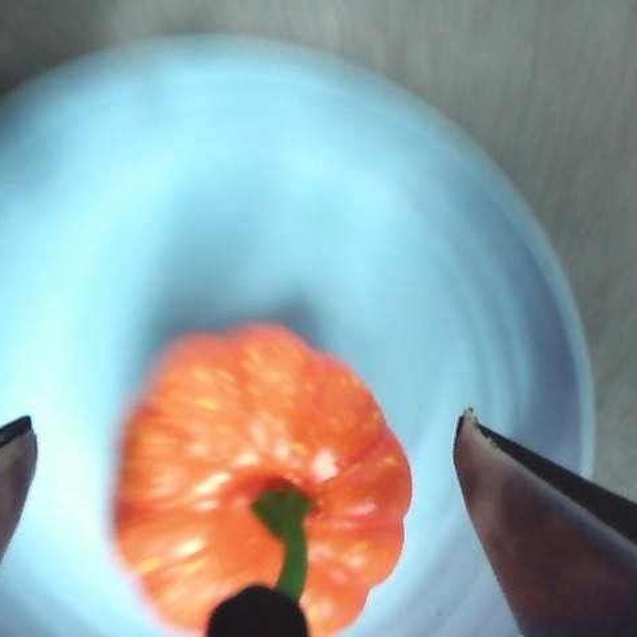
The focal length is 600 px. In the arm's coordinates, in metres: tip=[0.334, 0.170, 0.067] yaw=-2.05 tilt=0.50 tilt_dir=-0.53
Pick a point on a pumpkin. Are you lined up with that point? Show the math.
Pumpkin: pixel (258, 465)
Where the gripper would land: (247, 431)
Gap right in the image ≈ 0.003 m
Gap up in the image ≈ -0.008 m
Image right, in the arm's axes = (cos(yaw), sin(yaw)) = (cos(-2.05), sin(-2.05)) = (-0.461, -0.887)
Image up, in the arm's axes = (-sin(yaw), cos(yaw)) = (0.887, -0.461)
Move = gap right · image right + gap up · image up = 0.003 · (-0.461, -0.887) + (-0.008) · (0.887, -0.461) = (-0.008, 0.001) m
Goal = tip + move = (0.334, 0.170) + (-0.008, 0.001) = (0.326, 0.171) m
Length of the move = √((-0.008)² + 0.001²) = 0.008 m
Lined up (within 0.02 m)? 0.008 < 0.02, so yes
